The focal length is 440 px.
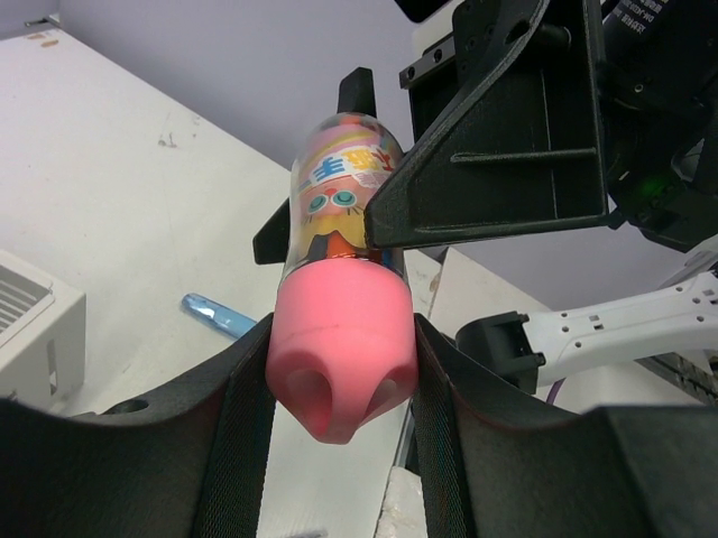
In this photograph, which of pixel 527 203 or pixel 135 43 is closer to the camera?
pixel 527 203

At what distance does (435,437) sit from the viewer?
0.098 m

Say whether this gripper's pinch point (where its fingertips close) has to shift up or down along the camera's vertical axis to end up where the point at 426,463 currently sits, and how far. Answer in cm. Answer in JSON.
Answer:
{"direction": "down", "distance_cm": 2.4}

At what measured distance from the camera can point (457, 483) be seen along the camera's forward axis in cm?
7.5

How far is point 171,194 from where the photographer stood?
1.801 ft

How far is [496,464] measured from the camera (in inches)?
2.09

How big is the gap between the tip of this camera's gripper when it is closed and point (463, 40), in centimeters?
12.9

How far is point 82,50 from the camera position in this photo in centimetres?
64.7

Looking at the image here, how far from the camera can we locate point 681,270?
0.626 m

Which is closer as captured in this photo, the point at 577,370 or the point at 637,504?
the point at 637,504

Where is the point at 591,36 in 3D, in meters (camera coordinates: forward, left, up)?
(0.137, -0.071, 0.075)

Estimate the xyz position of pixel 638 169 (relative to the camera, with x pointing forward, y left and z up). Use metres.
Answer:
(0.245, -0.154, 0.058)

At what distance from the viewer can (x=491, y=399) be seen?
7.9 centimetres

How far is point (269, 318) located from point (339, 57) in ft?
1.847

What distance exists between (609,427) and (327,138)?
144 mm

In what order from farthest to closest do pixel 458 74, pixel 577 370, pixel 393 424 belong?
pixel 393 424 → pixel 577 370 → pixel 458 74

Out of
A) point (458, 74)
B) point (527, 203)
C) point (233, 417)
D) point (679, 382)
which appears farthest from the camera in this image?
point (679, 382)

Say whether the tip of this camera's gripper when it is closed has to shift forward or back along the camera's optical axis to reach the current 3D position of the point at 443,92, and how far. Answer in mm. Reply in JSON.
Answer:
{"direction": "forward", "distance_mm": 61}

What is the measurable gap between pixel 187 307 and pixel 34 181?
0.736 feet

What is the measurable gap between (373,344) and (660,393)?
0.833m

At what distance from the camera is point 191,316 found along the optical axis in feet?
1.497

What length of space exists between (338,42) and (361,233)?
22.08 inches

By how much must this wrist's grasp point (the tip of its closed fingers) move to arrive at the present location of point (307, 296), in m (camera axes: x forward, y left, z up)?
(-0.035, 0.007, 0.018)

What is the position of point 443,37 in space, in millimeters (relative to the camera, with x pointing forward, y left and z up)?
(200, -36, 108)

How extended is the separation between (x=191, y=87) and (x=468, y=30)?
649 mm

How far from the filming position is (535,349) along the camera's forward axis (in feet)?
1.360

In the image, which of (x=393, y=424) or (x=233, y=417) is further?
(x=393, y=424)
